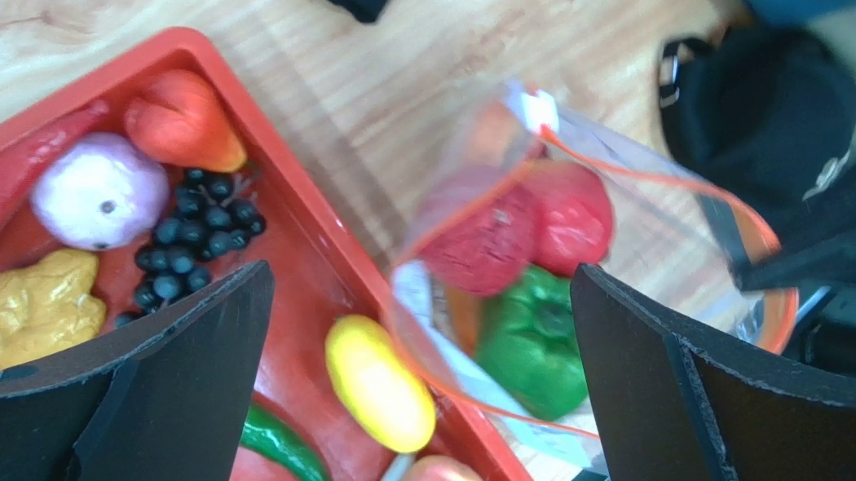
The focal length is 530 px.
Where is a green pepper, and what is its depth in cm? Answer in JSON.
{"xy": [527, 354], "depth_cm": 26.3}
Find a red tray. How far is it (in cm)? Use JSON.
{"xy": [332, 284], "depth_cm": 41.7}
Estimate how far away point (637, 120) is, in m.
0.512
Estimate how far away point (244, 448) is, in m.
0.393
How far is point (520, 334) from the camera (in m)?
0.266
